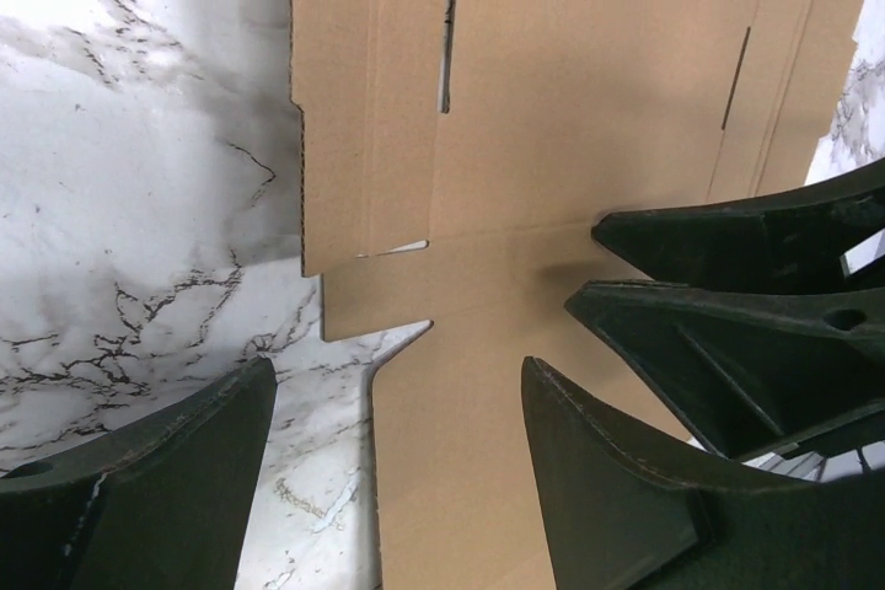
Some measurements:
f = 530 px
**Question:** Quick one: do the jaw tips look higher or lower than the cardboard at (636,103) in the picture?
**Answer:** lower

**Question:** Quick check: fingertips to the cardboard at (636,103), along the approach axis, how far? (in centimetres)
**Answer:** roughly 13.3 cm

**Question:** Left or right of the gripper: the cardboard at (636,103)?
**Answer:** right

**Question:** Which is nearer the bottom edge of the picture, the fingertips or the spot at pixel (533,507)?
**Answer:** the spot at pixel (533,507)

